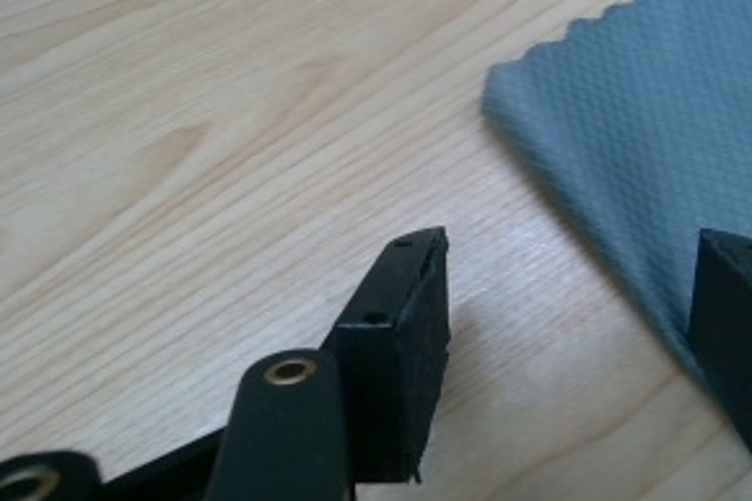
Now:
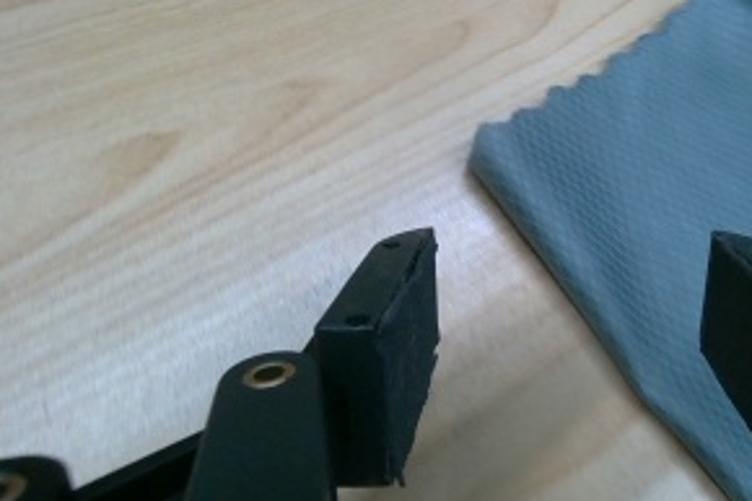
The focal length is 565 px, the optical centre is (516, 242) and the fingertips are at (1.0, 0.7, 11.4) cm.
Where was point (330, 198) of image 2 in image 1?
[344, 168]
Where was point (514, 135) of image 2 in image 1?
[528, 73]
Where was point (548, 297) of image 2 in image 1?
[569, 249]
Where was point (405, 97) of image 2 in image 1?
[418, 60]
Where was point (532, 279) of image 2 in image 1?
[551, 230]
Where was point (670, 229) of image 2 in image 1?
[718, 162]
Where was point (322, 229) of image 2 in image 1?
[337, 200]
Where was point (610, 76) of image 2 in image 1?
[643, 2]
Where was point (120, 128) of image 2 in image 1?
[159, 126]
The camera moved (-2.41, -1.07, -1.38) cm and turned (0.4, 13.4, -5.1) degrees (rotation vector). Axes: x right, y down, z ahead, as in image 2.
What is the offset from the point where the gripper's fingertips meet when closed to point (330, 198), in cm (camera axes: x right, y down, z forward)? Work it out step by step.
In image 1: (344, 168)
Lens distortion: small
Corrected for the turn = (344, 168) rotated by (-0.4, -13.4, 5.1) degrees = (194, 141)
Parallax in x = 194 − 330 = -136 px
Pixels from centre = 194 − 516 = -322 px
Depth = (focal length × move right − pixels from centre × move ahead) / parallax = (565 × (-2.41) − (-322) × (-1.38)) / (-136) = (-1361.65 − 444.36) / (-136) = -1806.01 / (-136) = 13.3 cm
Right of the camera = (x − centre x) × depth / focal length = (330 − 516) × 13.3 / 565 = -4.4 cm
Down from the camera = (y − centre y) × depth / focal length = (198 − 242) × 13.3 / 565 = -1.0 cm
From the fingertips = (right, down, depth) − fingertips = (-4.4, -1.0, 13.3) − (1.0, 0.7, 11.4) = (-5.4, -1.7, 1.9) cm
If I closed now, would that point be between the fingertips? no
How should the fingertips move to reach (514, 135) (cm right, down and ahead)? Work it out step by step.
In image 1: (528, 73)
Lens distortion: small
Corrected for the turn = (528, 73) rotated by (-0.4, -13.4, 5.1) degrees = (410, 70)
Parallax in x = 410 − 514 = -104 px
Pixels from centre = 410 − 516 = -106 px
Depth = (focal length × move right − pixels from centre × move ahead) / parallax = (565 × (-2.41) − (-106) × (-1.38)) / (-104) = (-1361.65 − 146.28) / (-104) = -1507.93 / (-104) = 14.5 cm
Right of the camera = (x − centre x) × depth / focal length = (514 − 516) × 14.5 / 565 = -0.1 cm
Down from the camera = (y − centre y) × depth / focal length = (135 − 242) × 14.5 / 565 = -2.7 cm
From the fingertips = (right, down, depth) − fingertips = (-0.1, -2.7, 14.5) − (1.0, 0.7, 11.4) = (-1.1, -3.4, 3.1) cm
If I closed now, would that point be between the fingertips? no
